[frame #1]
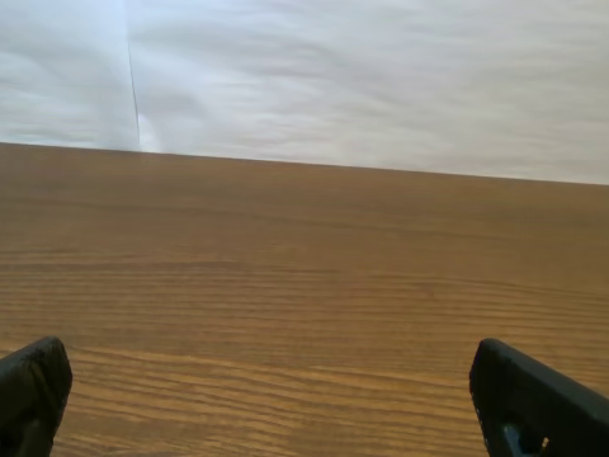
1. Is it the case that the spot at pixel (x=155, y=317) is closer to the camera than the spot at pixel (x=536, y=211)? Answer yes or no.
yes
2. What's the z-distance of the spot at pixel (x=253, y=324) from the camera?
343 mm
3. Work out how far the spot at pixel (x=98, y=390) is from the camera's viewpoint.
273 mm
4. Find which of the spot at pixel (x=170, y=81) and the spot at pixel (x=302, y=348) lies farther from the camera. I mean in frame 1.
the spot at pixel (x=170, y=81)
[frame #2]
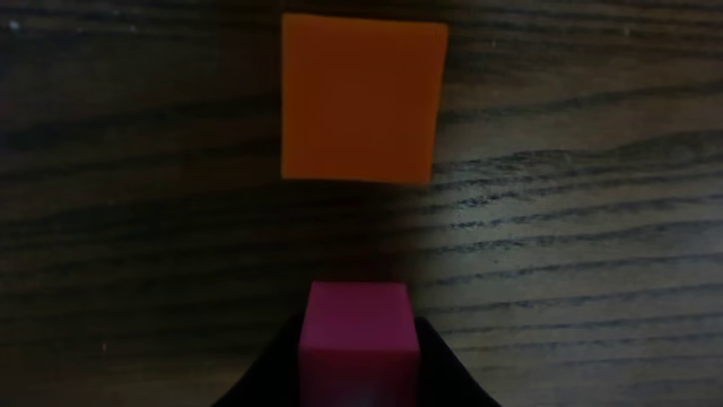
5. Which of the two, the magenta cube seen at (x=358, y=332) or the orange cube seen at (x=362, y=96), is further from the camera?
the magenta cube
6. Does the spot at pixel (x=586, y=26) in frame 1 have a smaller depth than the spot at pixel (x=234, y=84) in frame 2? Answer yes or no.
no
